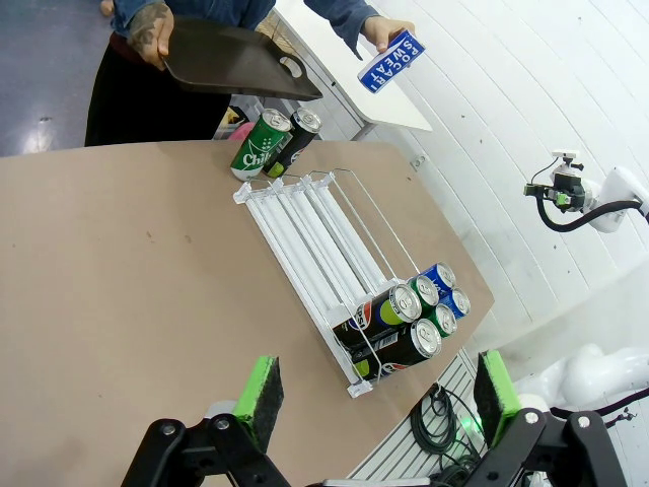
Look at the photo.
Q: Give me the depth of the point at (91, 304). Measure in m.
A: 0.366 m
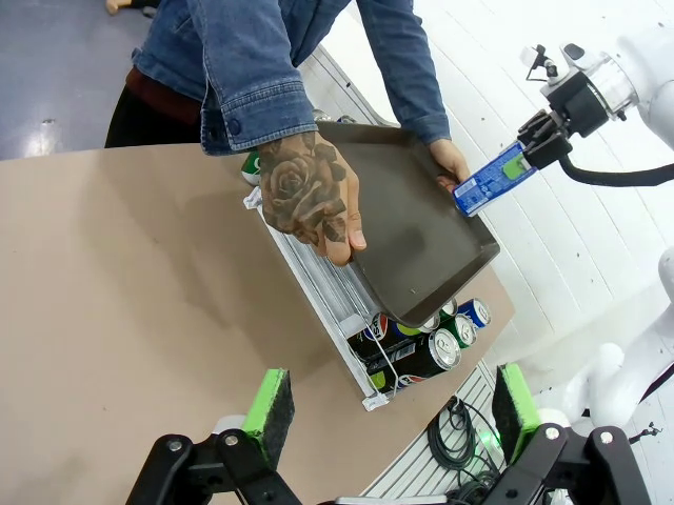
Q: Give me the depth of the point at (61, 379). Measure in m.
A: 0.306 m
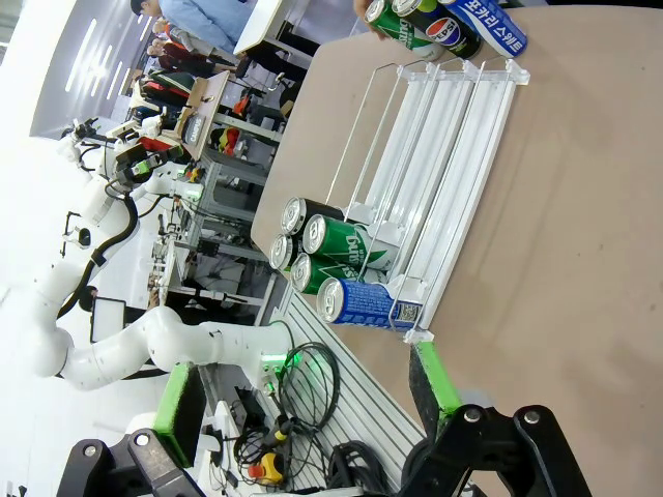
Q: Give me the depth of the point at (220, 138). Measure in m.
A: 4.366 m
